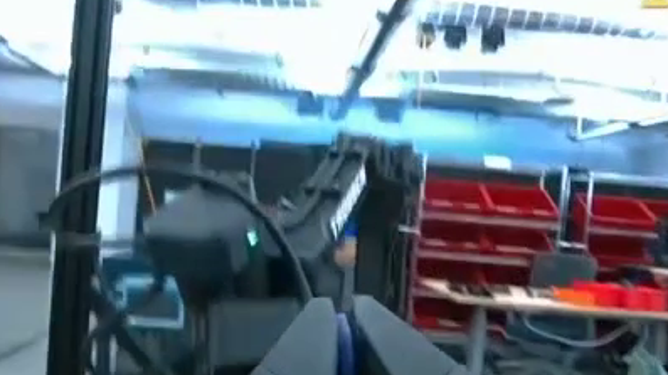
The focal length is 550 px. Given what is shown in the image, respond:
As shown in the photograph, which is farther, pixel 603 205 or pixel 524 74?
pixel 524 74

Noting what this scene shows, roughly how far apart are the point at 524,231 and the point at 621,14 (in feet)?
5.254

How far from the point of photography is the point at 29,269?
175.72 inches

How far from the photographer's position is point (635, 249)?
14.126 ft

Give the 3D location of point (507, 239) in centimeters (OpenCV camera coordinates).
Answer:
(128.5, 40.0, 420.5)

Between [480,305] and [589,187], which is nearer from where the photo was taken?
[480,305]

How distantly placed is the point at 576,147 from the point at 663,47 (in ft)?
3.343

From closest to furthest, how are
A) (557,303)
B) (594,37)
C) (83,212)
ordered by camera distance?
(83,212)
(557,303)
(594,37)

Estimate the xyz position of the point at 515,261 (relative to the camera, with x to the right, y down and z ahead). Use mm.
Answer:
(1307, 547, 4069)

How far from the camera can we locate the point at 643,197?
14.553ft

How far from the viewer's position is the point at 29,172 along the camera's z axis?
4.429m

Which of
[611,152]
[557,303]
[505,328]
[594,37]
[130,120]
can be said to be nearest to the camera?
[557,303]

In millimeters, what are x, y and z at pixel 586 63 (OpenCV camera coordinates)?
(1943, -956, 4503)

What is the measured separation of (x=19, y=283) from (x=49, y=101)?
5.374 feet

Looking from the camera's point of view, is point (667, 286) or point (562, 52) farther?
point (562, 52)

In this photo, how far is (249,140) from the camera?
15.472 ft

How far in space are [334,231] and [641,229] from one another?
4465mm

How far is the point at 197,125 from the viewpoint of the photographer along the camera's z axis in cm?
464.6

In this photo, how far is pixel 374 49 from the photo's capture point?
3.589 meters

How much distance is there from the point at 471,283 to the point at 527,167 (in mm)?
1326

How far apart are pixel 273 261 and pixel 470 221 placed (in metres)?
4.000

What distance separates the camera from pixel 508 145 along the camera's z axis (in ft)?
16.032

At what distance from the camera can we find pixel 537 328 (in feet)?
11.098
